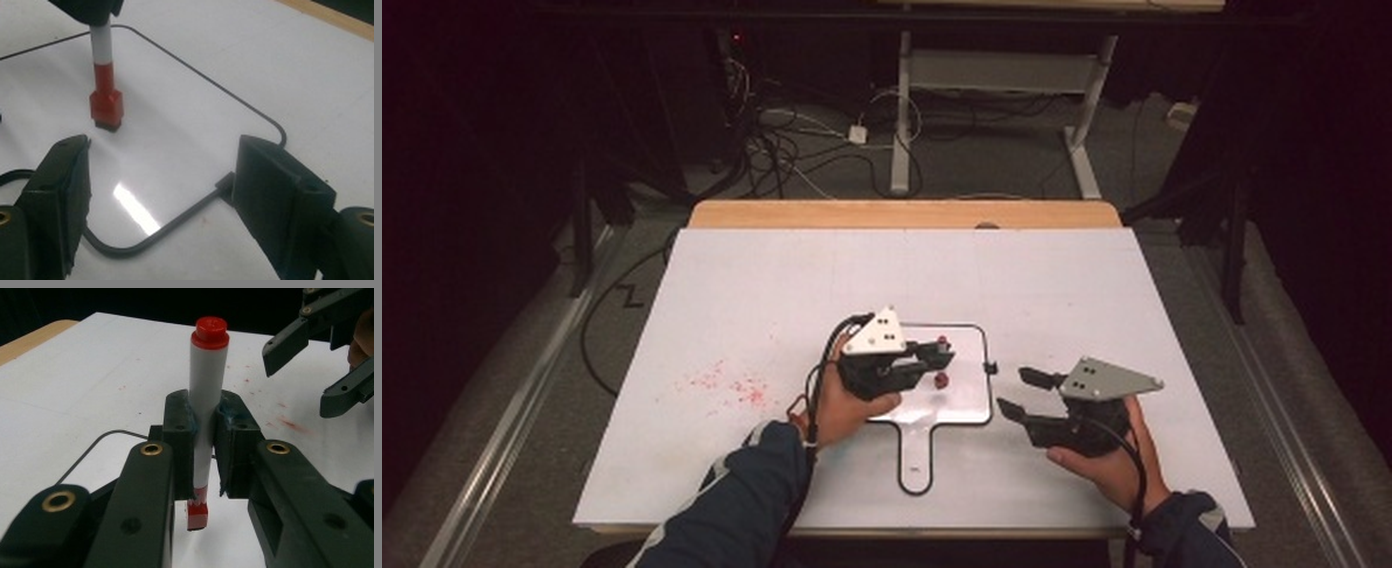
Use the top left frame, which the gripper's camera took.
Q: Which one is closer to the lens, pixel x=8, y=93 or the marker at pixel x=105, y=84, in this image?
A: The marker at pixel x=105, y=84.
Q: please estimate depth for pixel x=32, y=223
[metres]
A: About 0.068 metres.
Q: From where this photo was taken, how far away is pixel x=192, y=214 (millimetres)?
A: About 188 millimetres.
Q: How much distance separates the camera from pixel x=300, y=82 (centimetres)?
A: About 30.9 centimetres.
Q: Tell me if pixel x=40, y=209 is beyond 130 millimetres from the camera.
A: No.
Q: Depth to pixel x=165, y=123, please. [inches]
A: About 9.2 inches.
